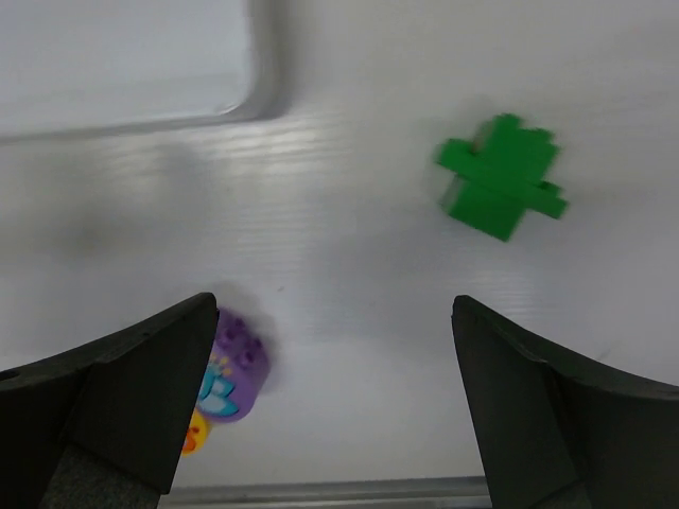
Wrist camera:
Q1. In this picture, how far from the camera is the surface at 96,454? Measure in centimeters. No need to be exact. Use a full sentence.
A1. From where the picture was taken, the surface at 96,454 is about 8 centimeters away.

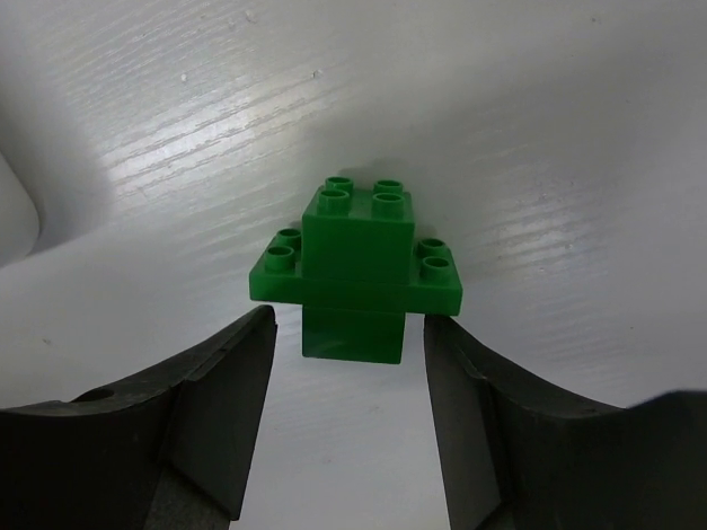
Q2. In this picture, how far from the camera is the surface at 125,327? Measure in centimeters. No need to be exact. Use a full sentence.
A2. From where the picture was taken, the surface at 125,327 is about 18 centimeters away.

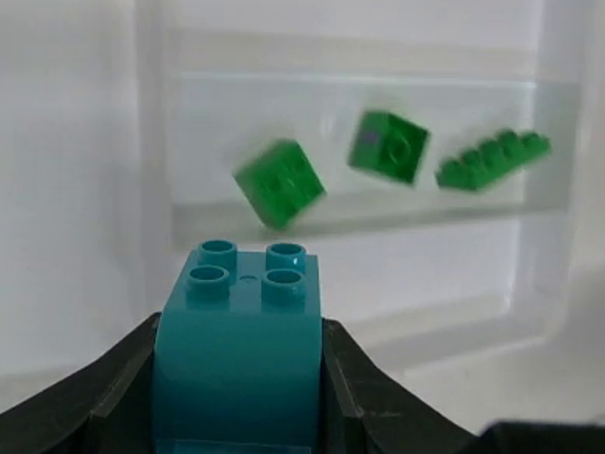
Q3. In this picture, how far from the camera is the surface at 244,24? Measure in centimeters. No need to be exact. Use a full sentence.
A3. From where the picture was taken, the surface at 244,24 is about 29 centimeters away.

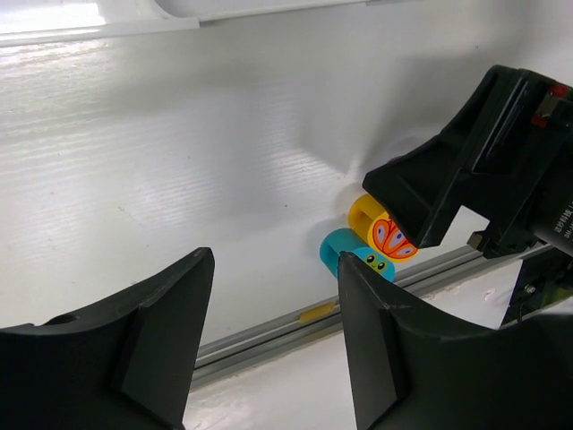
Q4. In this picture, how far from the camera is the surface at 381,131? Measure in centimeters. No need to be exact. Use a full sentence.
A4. From where the picture was taken, the surface at 381,131 is about 27 centimeters away.

